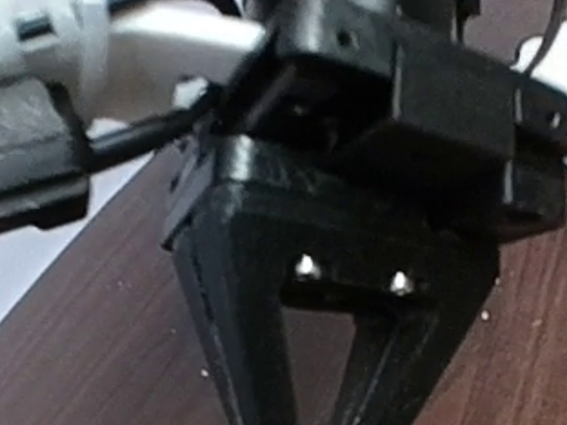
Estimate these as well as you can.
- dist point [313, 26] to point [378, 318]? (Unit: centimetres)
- ~7.3 cm
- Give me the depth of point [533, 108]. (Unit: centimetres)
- ~10.9 cm
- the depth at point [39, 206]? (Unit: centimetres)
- ~11.1 cm
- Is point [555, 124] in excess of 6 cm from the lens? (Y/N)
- Y
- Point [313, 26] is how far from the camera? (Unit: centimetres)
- ~9.7 cm
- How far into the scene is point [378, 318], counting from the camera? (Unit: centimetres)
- ~14.1 cm
